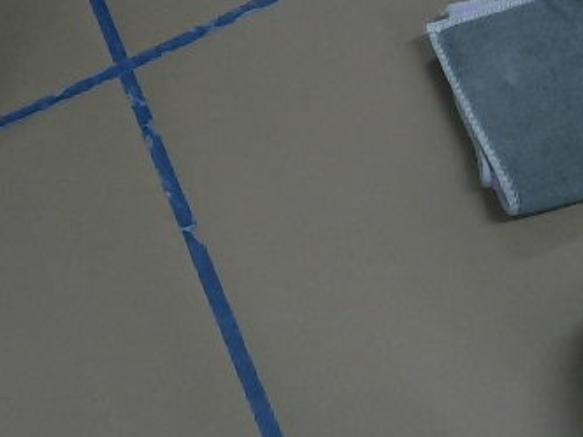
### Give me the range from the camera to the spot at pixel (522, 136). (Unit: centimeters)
44.1cm

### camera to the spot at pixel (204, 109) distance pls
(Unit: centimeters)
49.9cm

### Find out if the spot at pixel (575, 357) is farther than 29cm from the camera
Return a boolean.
true

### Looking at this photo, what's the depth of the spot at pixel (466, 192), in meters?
0.448m

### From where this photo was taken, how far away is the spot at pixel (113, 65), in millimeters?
524mm

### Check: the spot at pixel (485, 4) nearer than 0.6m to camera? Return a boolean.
true

